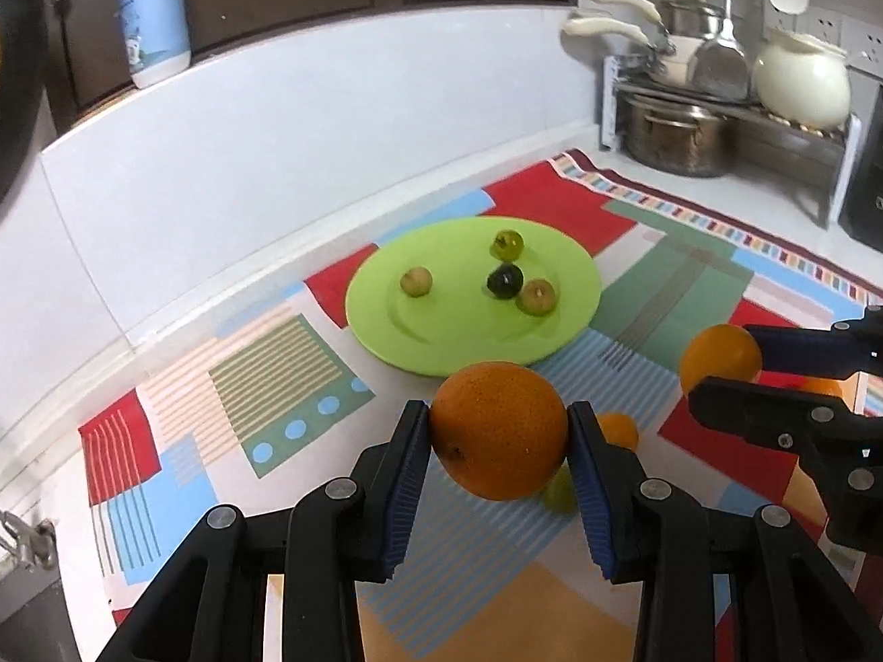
- Would the claim that the pot at (683,140) is larger than the large orange at (500,425) be incorrect for the real objects?
= no
- Seen through the back of a slide of this image, which side holds the pot at (683,140), left or right?
= left
- Should the camera swing left or right to bring the pot at (683,140) toward the centre of the view?
= right
